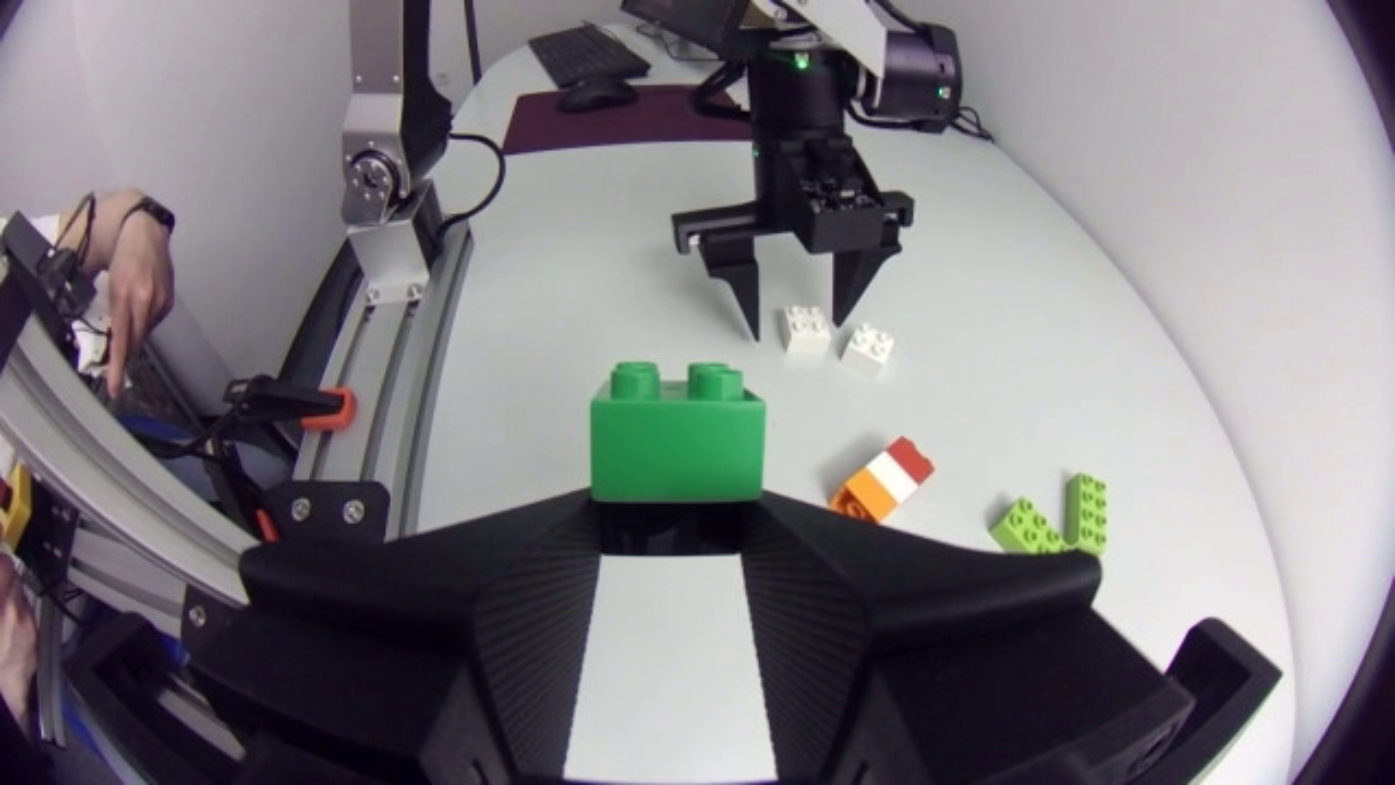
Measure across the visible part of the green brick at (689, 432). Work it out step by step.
Physical size: about 3.2 cm
Opposite edges: (591, 432), (763, 432)
Size in the image = 763 - 591 = 172 px
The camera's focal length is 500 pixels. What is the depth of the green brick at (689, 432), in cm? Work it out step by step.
Distance from the camera = focal length * physical size / size in the image = 500 * 3.2 / 172 = 9.3 cm
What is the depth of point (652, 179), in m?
0.531
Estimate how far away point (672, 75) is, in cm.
80.5
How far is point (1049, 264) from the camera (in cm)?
49.3
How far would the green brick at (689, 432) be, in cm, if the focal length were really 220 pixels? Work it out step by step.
Distance from the camera = focal length * physical size / size in the image = 220 * 3.2 / 172 = 4.1 cm
